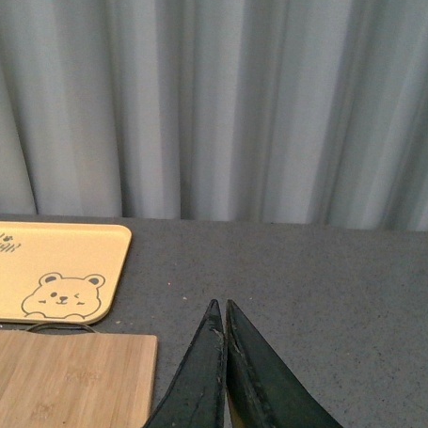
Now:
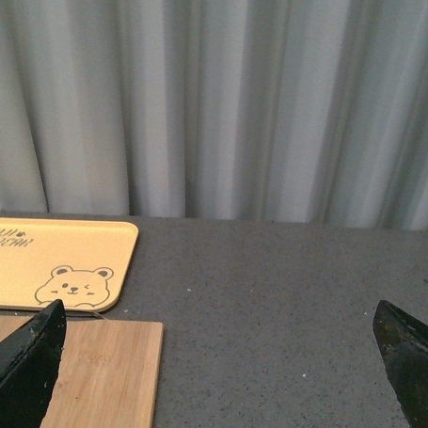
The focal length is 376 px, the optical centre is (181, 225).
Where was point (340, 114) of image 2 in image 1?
[342, 110]
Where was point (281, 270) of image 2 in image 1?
[281, 276]
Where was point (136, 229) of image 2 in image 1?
[129, 232]
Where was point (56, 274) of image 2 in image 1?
[45, 282]
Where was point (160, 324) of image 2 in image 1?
[154, 338]
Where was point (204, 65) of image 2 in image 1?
[199, 59]
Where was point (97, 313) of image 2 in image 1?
[87, 326]
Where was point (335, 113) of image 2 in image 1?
[337, 110]
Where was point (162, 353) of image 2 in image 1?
[156, 369]
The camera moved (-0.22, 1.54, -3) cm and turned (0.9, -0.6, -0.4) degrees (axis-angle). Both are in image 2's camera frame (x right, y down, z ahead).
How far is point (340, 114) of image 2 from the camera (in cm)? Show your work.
Same point in image 1: (342, 110)
Lens distortion: small
Corrected for the turn = (342, 110) rotated by (-0.9, 0.6, 0.4) degrees = (347, 117)
Shift in x = 347 - 340 = 7 px, too small to triangulate
Depth ~ 64.6 cm
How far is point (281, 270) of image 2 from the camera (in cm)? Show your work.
Same point in image 1: (281, 276)
Lens distortion: small
Corrected for the turn = (281, 276) rotated by (-0.9, 0.6, 0.4) degrees = (285, 283)
Shift in y = 283 - 270 = 13 px
Pixels from centre = 283 - 225 = 58 px
Depth = (focal length * move down - pixels from centre * move ahead) / shift = (376 * 1.54 - 58 * (-3)) / 13 = (579.04 - (-174)) / 13 = 753.04 / 13 = 57.9 cm
